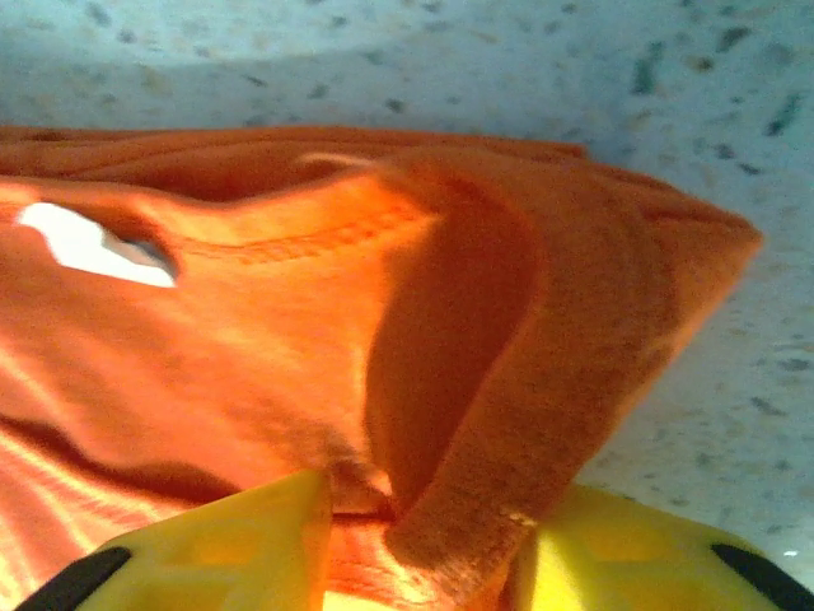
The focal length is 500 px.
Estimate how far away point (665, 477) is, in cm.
7.9
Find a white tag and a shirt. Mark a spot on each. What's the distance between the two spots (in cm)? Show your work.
White tag: at (89, 241), depth ≈ 8.6 cm
Shirt: at (255, 318), depth ≈ 8.9 cm
Difference in the image plane ≈ 3.1 cm
Depth difference = 8.9 − 8.6 = 0.3 cm
Straight-line distance = √(difference in the image plane² + depth difference²) = √(3.1² + 0.3²) = 3.1 cm
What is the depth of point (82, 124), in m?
0.106
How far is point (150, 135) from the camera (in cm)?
9.2
